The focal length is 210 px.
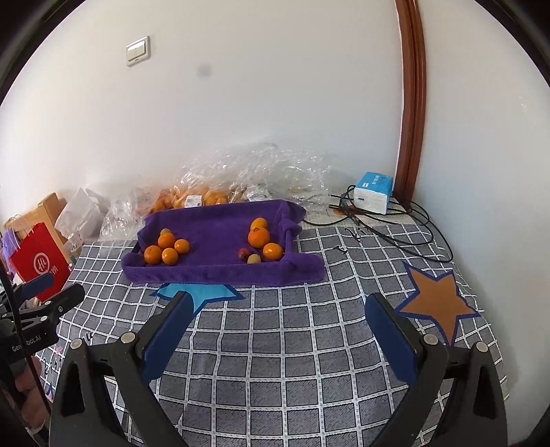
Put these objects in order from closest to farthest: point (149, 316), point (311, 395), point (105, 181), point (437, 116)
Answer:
1. point (311, 395)
2. point (149, 316)
3. point (437, 116)
4. point (105, 181)

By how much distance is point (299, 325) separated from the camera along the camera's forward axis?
279 mm

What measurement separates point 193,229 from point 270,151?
0.952 feet

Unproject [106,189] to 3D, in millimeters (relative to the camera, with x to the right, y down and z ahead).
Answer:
(-672, -174, 607)

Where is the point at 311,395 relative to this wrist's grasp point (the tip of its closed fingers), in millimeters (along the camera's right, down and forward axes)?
(37, 153, 66)

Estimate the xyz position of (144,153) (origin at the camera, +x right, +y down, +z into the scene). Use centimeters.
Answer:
(-44.0, -26.2, 55.5)

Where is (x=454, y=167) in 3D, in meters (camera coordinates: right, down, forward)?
(0.437, -0.165, 0.375)

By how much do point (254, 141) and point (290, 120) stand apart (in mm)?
119

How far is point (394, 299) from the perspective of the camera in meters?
0.29

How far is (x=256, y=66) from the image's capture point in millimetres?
437

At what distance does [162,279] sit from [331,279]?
0.979ft

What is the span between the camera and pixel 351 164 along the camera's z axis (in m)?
0.60

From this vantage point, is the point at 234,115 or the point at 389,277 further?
the point at 234,115

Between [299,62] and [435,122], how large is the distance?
0.41 m

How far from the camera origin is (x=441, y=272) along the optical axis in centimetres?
32.1

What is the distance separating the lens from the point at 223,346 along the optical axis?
254mm

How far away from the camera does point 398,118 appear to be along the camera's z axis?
1.667 feet

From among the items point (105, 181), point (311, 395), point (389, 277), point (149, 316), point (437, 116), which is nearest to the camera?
point (311, 395)

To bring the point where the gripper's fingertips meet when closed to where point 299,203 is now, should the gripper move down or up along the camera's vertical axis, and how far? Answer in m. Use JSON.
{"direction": "up", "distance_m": 0.112}

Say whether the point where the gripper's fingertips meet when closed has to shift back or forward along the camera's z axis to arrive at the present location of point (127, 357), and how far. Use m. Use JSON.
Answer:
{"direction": "back", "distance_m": 0.078}

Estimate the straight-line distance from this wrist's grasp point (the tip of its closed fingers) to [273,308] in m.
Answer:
0.19

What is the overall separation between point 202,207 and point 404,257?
1.523 ft

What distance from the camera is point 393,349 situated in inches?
2.89

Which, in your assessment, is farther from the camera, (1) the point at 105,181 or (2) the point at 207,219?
(1) the point at 105,181

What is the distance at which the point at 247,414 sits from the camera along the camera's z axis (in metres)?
0.18

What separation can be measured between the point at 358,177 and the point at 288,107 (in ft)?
0.99

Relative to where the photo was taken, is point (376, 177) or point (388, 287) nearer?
point (388, 287)
